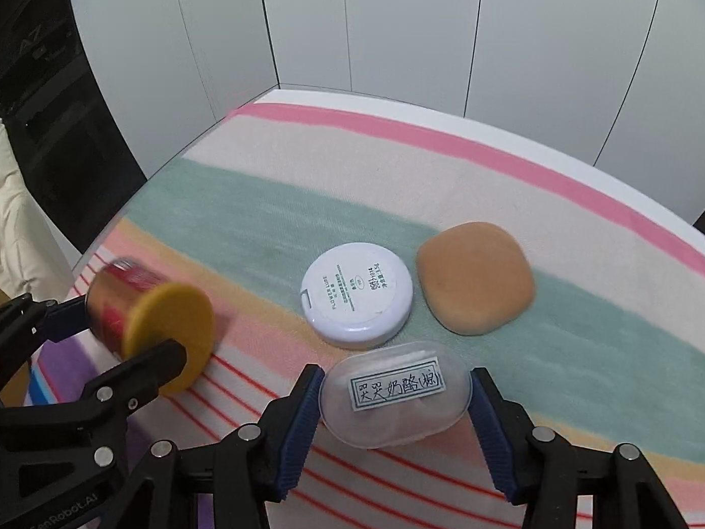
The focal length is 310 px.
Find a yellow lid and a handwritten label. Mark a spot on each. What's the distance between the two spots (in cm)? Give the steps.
Yellow lid: pixel (173, 310), depth: about 11.1 cm
Handwritten label: pixel (411, 381), depth: about 10.9 cm
Offset across the image: about 10.5 cm
Depth offset = 11.1 - 10.9 = 0.2 cm
Distance = sqrt(offset across the image^2 + depth offset^2) = sqrt(10.5^2 + 0.2^2) = 10.5 cm
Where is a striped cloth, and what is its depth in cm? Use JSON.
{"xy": [622, 349], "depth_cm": 14.9}
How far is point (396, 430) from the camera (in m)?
0.11
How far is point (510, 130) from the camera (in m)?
0.89
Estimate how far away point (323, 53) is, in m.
0.94
